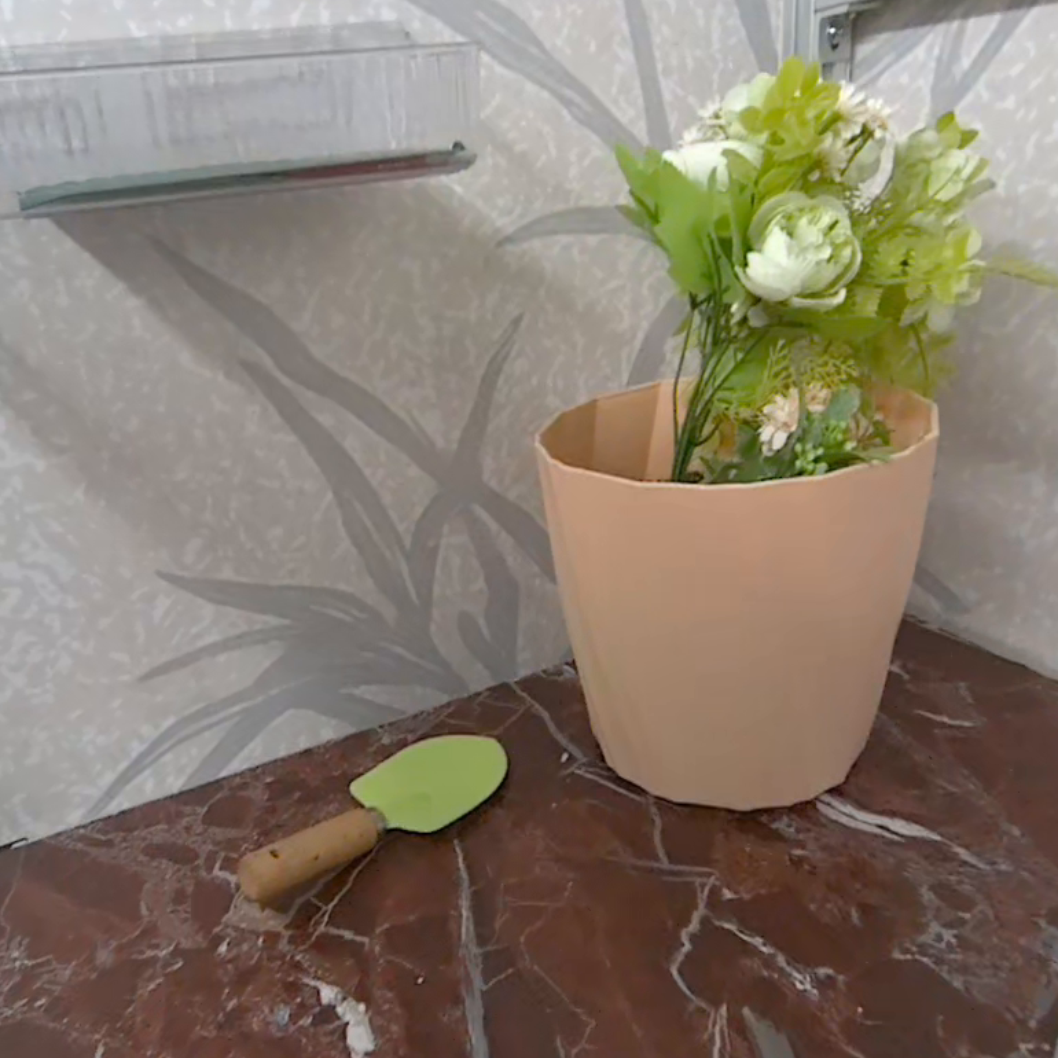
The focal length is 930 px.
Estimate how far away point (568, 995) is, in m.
0.414
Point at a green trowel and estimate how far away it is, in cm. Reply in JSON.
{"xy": [418, 792], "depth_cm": 54.9}
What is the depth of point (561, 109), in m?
0.621
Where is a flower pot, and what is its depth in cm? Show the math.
Position in the image: (728, 591)
Opposite edges: (559, 592), (904, 602)
Size in the image = √((904 − 559)² + (602 − 592)²) = 345 px
Actual size ≈ 16.7 cm
Depth = focal length × actual size / size in the image = 930 × 16.7 / 345 = 45.0 cm
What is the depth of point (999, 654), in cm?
59.8
